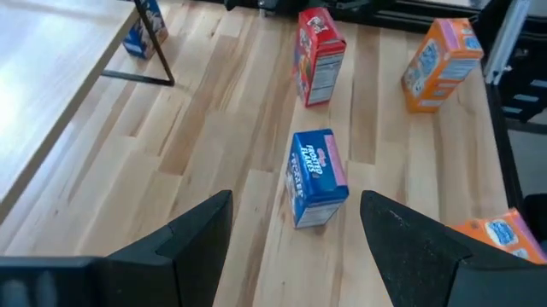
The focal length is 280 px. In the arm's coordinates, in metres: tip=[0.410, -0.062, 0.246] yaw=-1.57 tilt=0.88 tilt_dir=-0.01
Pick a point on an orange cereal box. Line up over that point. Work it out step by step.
Orange cereal box: pixel (502, 231)
Where the gripper would land: (281, 279)
Error right in the image: about 0.187 m
Error up in the image: about 0.025 m
Image right, in the arm's axes = (cos(yaw), sin(yaw)) = (cos(-1.57), sin(-1.57)) = (0.001, -1.000)
Image up, in the arm's axes = (-sin(yaw), cos(yaw)) = (1.000, 0.001)
Move = error right * image right + error up * image up = 0.187 * (0.001, -1.000) + 0.025 * (1.000, 0.001) = (0.025, -0.187) m
Goal = tip + move = (0.410, -0.062) + (0.025, -0.187) = (0.435, -0.249) m
Distance to move = sqrt(0.025^2 + (-0.187)^2) = 0.189 m
Lined up before the move (within 0.02 m)? 0.189 >= 0.02, so no
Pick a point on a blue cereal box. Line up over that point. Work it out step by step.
Blue cereal box: pixel (316, 182)
Where the gripper would land: (281, 279)
Error right in the image: about 0.029 m
Error up in the image: about 0.069 m
Image right, in the arm's axes = (cos(yaw), sin(yaw)) = (cos(-1.57), sin(-1.57)) = (0.001, -1.000)
Image up, in the arm's axes = (-sin(yaw), cos(yaw)) = (1.000, 0.001)
Move = error right * image right + error up * image up = 0.029 * (0.001, -1.000) + 0.069 * (1.000, 0.001) = (0.069, -0.029) m
Goal = tip + move = (0.410, -0.062) + (0.069, -0.029) = (0.479, -0.091) m
Distance to move = sqrt(0.069^2 + (-0.029)^2) = 0.075 m
Lined up before the move (within 0.02 m)? 0.075 >= 0.02, so no
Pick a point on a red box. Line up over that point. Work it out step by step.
Red box: pixel (320, 49)
Where the gripper would land: (281, 279)
Error right in the image: about 0.046 m
Error up in the image: about 0.249 m
Image right, in the arm's axes = (cos(yaw), sin(yaw)) = (cos(-1.57), sin(-1.57)) = (0.001, -1.000)
Image up, in the arm's axes = (-sin(yaw), cos(yaw)) = (1.000, 0.001)
Move = error right * image right + error up * image up = 0.046 * (0.001, -1.000) + 0.249 * (1.000, 0.001) = (0.249, -0.046) m
Goal = tip + move = (0.410, -0.062) + (0.249, -0.046) = (0.659, -0.108) m
Distance to move = sqrt(0.249^2 + (-0.046)^2) = 0.253 m
Lined up before the move (within 0.02 m)? 0.253 >= 0.02, so no
